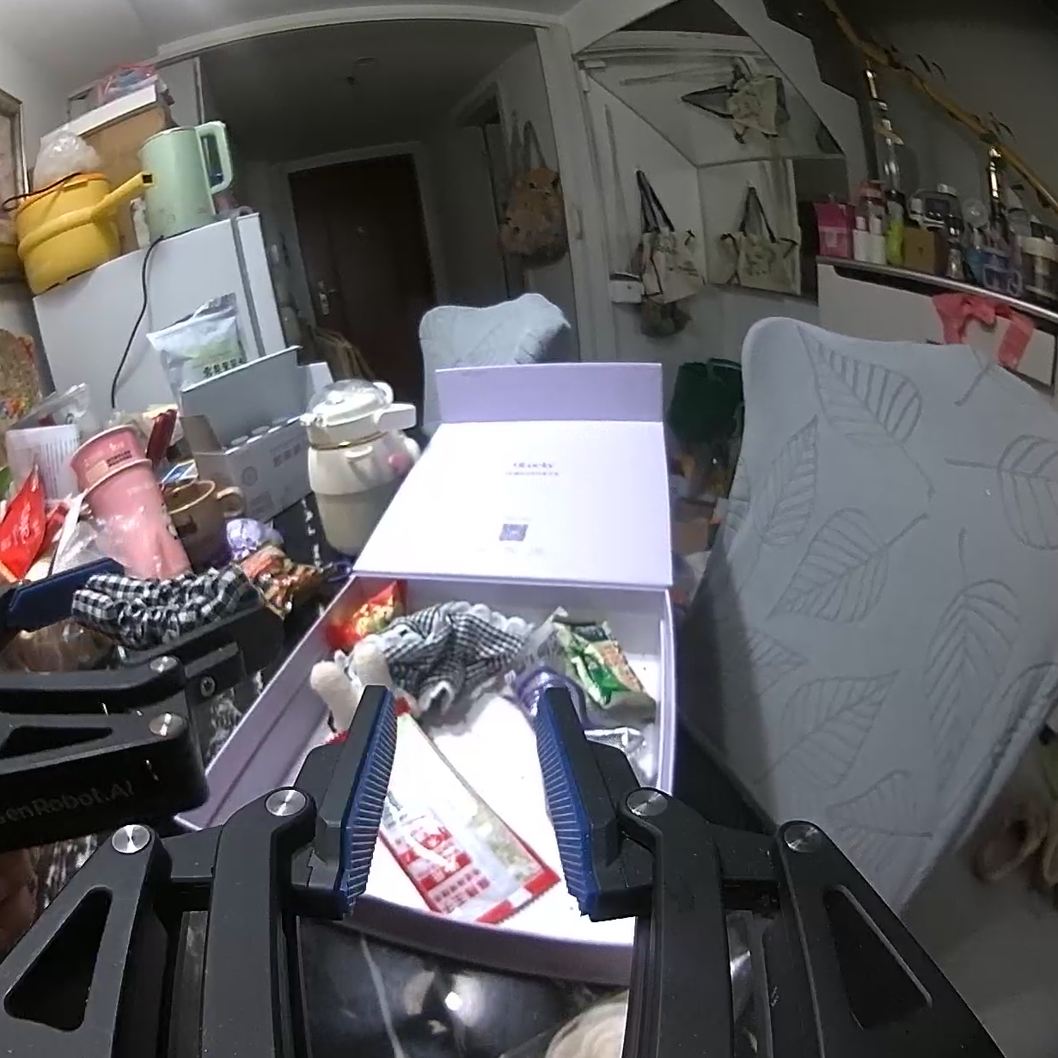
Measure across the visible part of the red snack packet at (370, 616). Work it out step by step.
True span ~ 6.1 cm
Edges: (329, 643), (403, 596)
Span in pixels = sqrt((403 - 329)**2 + (643 - 596)**2) = 88 px
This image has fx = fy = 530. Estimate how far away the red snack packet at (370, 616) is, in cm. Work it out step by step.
Depth = focal length * true span / span in pixels = 530 * 6.1 / 88 = 36.7 cm
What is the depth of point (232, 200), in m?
0.88
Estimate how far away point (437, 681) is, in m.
0.31
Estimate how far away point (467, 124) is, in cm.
236.1
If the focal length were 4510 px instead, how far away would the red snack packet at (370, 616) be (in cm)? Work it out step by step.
Depth = focal length * true span / span in pixels = 4510 * 6.1 / 88 = 312.6 cm
